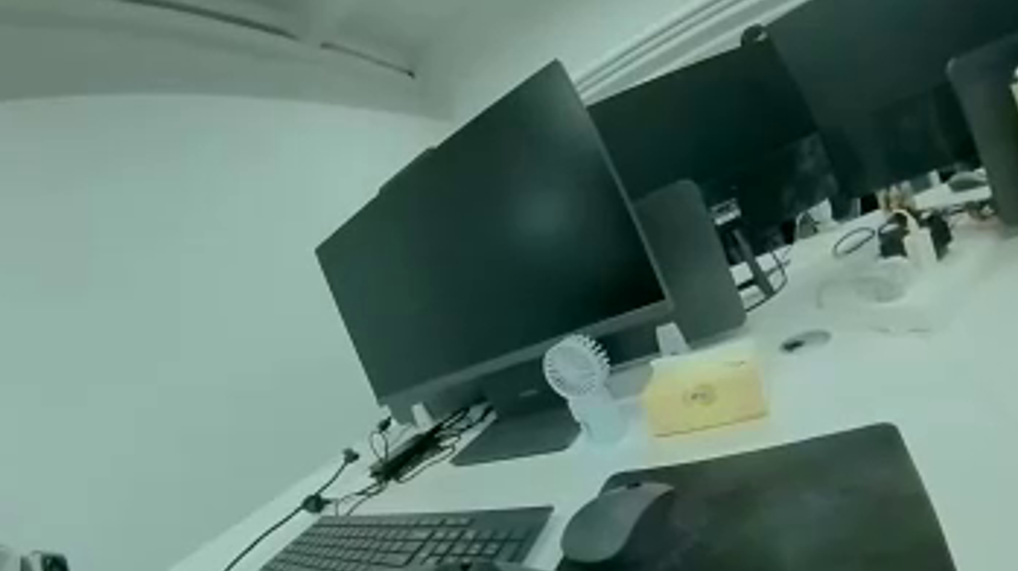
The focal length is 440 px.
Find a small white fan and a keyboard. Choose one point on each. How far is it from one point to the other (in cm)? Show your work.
Small white fan: pixel (573, 362), depth ≈ 49.0 cm
Keyboard: pixel (333, 549), depth ≈ 51.2 cm
Difference in the image plane ≈ 37.0 cm
Depth difference = 51.2 - 49.0 = 2.2 cm
Straight-line distance = √(difference in the image plane² + depth difference²) = √(37.0² + 2.2²) = 37.1 cm
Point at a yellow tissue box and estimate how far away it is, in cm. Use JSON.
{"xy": [710, 388], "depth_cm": 39.8}
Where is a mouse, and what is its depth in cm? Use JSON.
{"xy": [614, 528], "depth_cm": 30.6}
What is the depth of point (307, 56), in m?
2.734
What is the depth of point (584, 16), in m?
2.697
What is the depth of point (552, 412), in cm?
66.8
